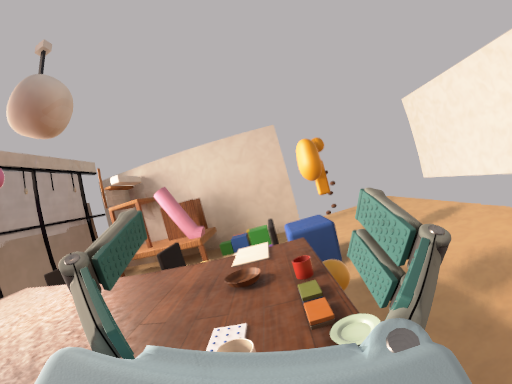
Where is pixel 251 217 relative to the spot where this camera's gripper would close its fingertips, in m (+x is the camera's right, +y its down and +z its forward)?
(-0.114, 0.647, 6.086)

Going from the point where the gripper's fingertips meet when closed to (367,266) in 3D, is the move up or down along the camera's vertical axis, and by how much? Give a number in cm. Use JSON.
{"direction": "down", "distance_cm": 2.0}

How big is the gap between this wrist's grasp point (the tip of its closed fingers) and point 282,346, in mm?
649

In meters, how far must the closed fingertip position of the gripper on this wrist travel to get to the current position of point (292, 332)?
0.693

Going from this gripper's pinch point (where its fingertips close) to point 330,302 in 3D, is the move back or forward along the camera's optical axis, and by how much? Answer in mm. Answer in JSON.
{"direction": "forward", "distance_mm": 647}

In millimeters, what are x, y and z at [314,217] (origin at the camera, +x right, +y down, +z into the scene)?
(906, 395, 3616)

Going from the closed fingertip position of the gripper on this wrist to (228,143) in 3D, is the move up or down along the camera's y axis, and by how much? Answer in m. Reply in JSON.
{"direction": "up", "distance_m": 1.297}

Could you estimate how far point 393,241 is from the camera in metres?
0.089

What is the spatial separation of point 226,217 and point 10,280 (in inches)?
212.20

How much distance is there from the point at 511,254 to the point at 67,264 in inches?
116.88

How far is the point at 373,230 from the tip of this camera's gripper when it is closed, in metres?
0.065

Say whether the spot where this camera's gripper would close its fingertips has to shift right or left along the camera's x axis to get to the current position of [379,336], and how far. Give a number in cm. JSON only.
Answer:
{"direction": "right", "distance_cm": 2.8}

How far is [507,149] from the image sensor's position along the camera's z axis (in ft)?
11.469

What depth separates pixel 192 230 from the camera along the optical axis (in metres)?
5.008

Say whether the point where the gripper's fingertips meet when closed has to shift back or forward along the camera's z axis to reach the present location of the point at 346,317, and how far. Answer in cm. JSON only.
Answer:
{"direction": "forward", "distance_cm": 49.9}

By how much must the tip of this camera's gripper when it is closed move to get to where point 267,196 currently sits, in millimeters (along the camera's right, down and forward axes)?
(301, 98, 6057)

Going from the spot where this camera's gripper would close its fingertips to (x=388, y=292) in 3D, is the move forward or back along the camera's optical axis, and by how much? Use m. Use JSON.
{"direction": "back", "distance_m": 0.039}

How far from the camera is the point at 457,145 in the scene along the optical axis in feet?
17.890

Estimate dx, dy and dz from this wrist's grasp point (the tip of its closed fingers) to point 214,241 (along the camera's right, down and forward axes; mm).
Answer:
(-1112, 1312, 6141)

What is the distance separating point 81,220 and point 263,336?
651.1cm
